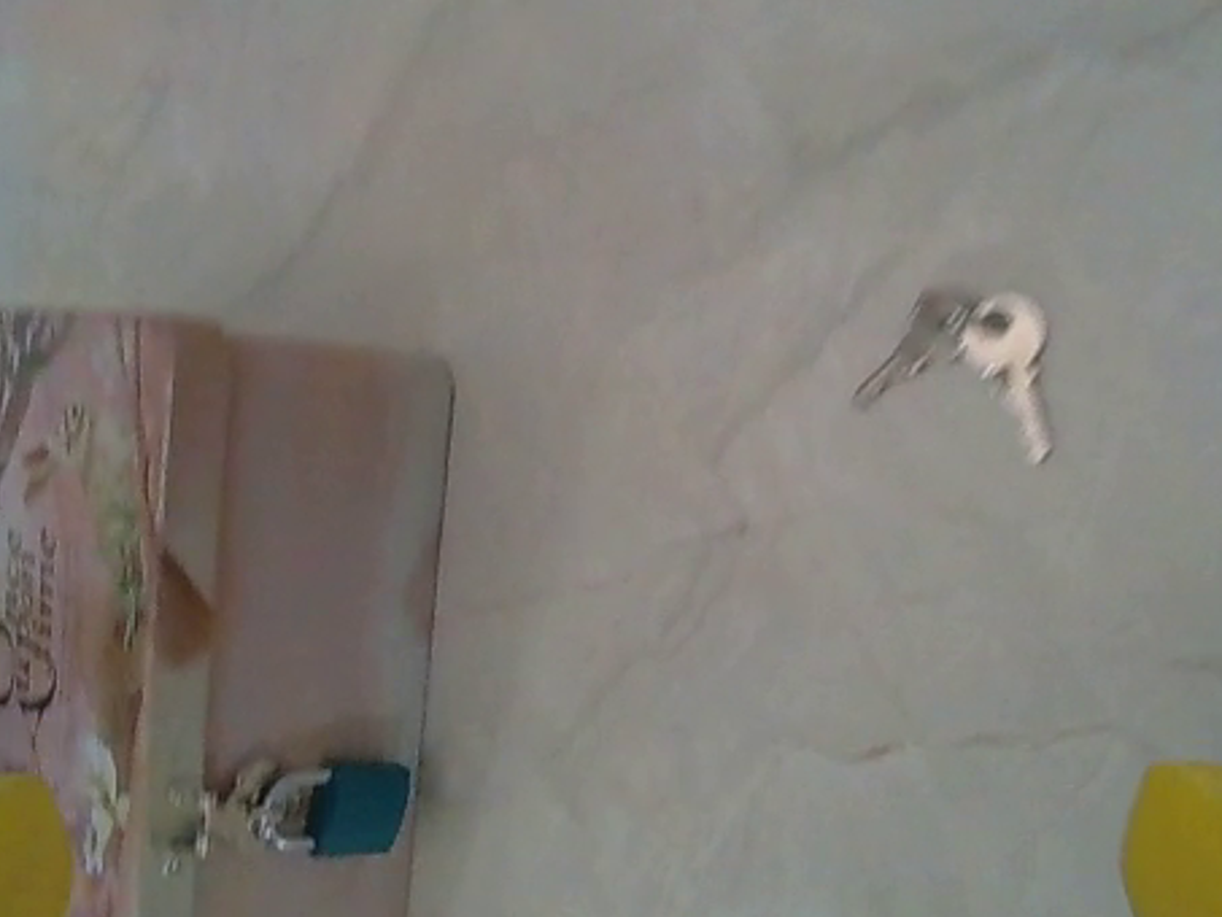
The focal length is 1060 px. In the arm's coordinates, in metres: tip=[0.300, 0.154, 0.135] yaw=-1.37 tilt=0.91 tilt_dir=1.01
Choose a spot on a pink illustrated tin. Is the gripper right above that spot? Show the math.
Pink illustrated tin: at (306, 556)
Spot straight below the gripper: (1086, 684)
Error right in the picture ≈ -0.179 m
Error up in the picture ≈ 0.023 m
Picture right, in the arm's axes = (cos(yaw), sin(yaw)) = (cos(-1.37), sin(-1.37)) = (0.199, -0.980)
Picture up, in the arm's axes = (-sin(yaw), cos(yaw)) = (0.980, 0.199)
Move = error right × picture right + error up × picture up = -0.179 × (0.199, -0.980) + 0.023 × (0.980, 0.199) = (-0.013, 0.180) m
New position = tip + move = (0.300, 0.154) + (-0.013, 0.180) = (0.287, 0.334) m
Distance to move = √((-0.013)² + 0.180²) = 0.180 m
Lined up (within 0.02 m)? 0.180 ≥ 0.02, so no
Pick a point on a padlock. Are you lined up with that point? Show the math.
Padlock: at (327, 807)
Spot straight below the gripper: (1086, 684)
Error right in the picture ≈ -0.184 m
Error up in the picture ≈ -0.043 m
Picture right, in the arm's axes = (cos(yaw), sin(yaw)) = (cos(-1.37), sin(-1.37)) = (0.199, -0.980)
Picture up, in the arm's axes = (-sin(yaw), cos(yaw)) = (0.980, 0.199)
Move = error right × picture right + error up × picture up = -0.184 × (0.199, -0.980) + (-0.043) × (0.980, 0.199) = (-0.079, 0.172) m
New position = tip + move = (0.300, 0.154) + (-0.079, 0.172) = (0.221, 0.326) m
Distance to move = √((-0.079)² + 0.172²) = 0.189 m
Lined up (within 0.02 m)? 0.189 ≥ 0.02, so no
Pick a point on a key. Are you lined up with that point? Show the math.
Key: at (975, 354)
Spot straight below the gripper: (1086, 684)
Error right in the picture ≈ -0.016 m
Error up in the picture ≈ 0.060 m
Picture right, in the arm's axes = (cos(yaw), sin(yaw)) = (cos(-1.37), sin(-1.37)) = (0.199, -0.980)
Picture up, in the arm's axes = (-sin(yaw), cos(yaw)) = (0.980, 0.199)
Move = error right × picture right + error up × picture up = -0.016 × (0.199, -0.980) + 0.060 × (0.980, 0.199) = (0.056, 0.028) m
New position = tip + move = (0.300, 0.154) + (0.056, 0.028) = (0.356, 0.182) m
Distance to move = √(0.056² + 0.028²) = 0.063 m
Lined up (within 0.02 m)? 0.063 ≥ 0.02, so no
